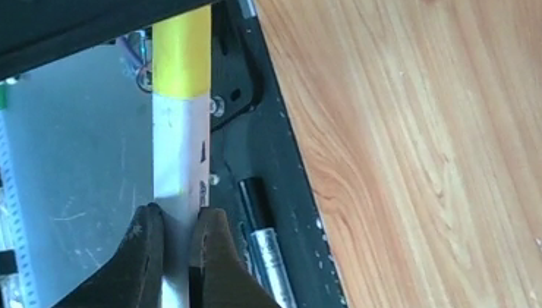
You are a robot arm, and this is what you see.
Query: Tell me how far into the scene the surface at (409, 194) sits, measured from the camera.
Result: ~12.7 inches
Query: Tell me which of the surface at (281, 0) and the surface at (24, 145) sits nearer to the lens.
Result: the surface at (281, 0)
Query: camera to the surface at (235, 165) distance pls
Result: ~16.6 inches
